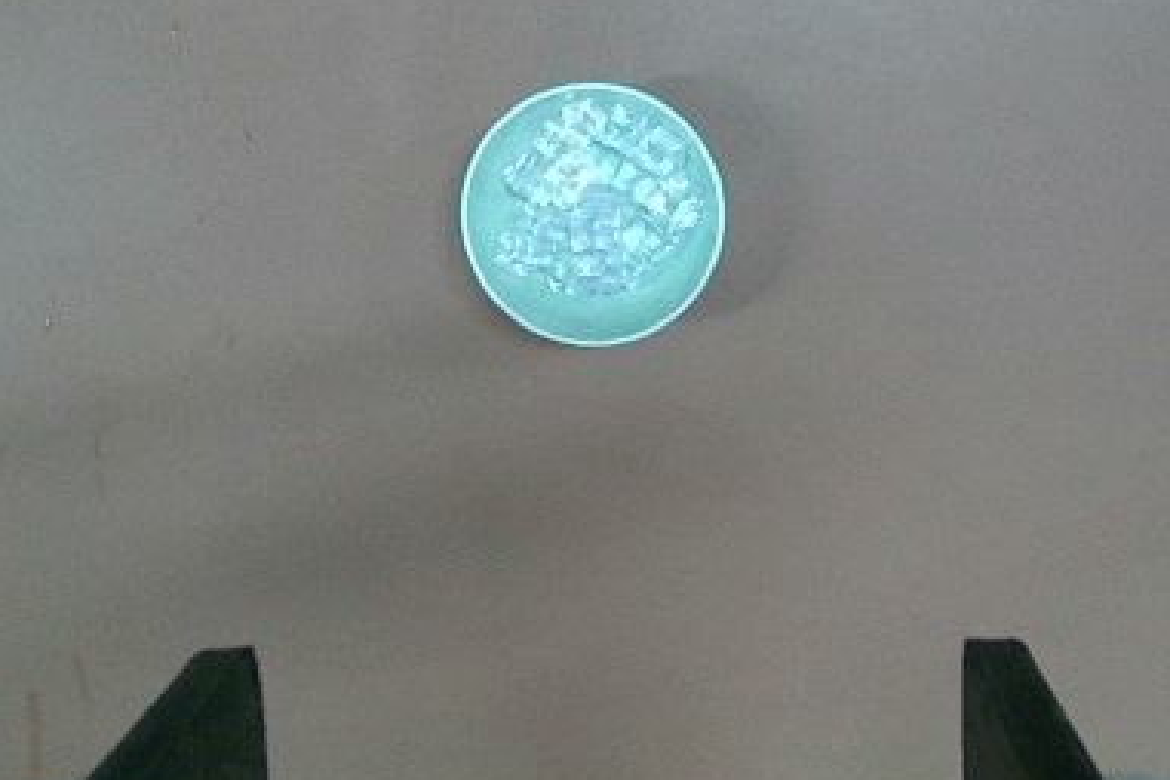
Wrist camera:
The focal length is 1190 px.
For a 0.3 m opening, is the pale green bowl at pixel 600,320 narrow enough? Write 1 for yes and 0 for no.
1
